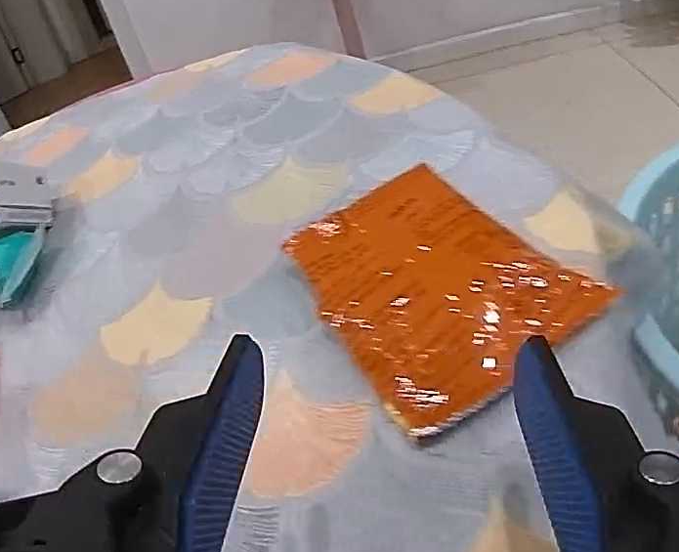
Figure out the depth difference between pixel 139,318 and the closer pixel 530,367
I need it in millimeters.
150 millimetres.
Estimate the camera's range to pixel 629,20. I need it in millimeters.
Estimated at 1744 millimetres.
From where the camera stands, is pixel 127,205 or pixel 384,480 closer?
Looks like pixel 384,480.
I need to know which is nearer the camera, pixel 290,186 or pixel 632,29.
It's pixel 290,186.
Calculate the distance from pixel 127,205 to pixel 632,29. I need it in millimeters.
approx 1912 millimetres
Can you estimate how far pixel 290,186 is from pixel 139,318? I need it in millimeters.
It's about 97 millimetres.
